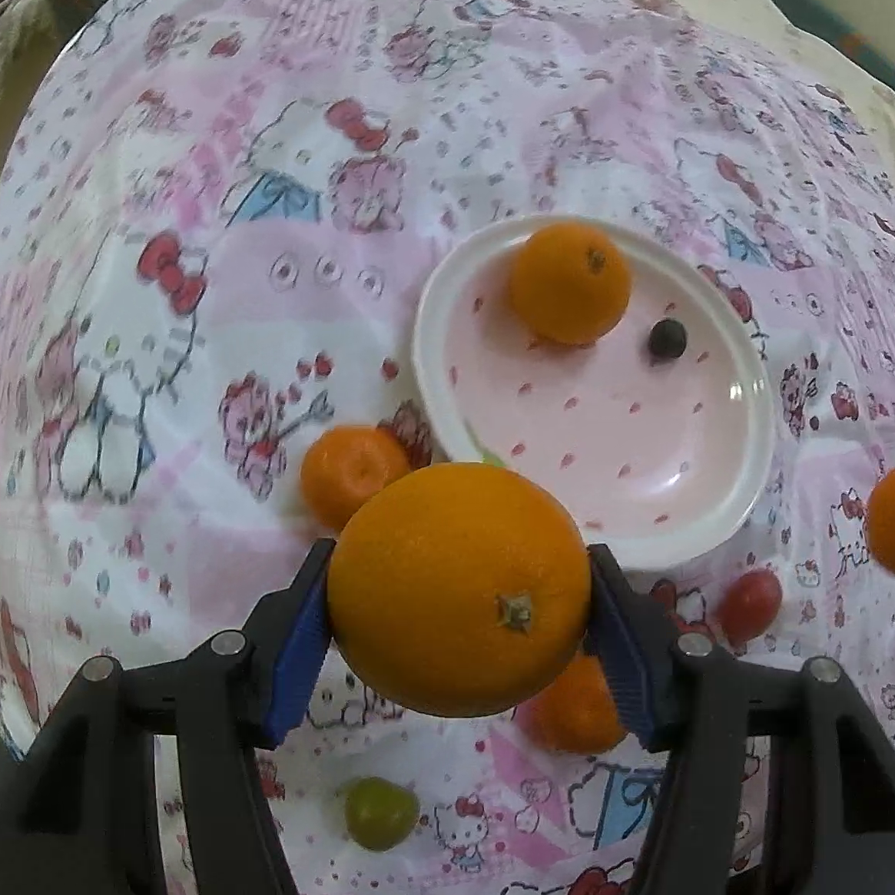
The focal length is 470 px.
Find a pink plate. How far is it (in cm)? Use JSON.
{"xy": [719, 522], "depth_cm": 20.0}
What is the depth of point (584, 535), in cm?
19.5
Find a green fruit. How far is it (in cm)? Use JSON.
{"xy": [381, 814], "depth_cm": 13.2}
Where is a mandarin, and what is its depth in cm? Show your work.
Pixel: (354, 476)
Opposite edges: (304, 506), (391, 431)
Size in pixels = sqrt((391 - 304)**2 + (506 - 431)**2) = 115 px
Physical size ~ 4.6 cm
Depth = focal length * physical size / size in pixels = 470 * 4.6 / 115 = 18.8 cm
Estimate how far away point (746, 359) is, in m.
0.242
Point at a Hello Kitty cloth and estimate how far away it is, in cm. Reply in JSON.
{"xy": [150, 323], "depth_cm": 18.2}
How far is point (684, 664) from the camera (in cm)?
6.7
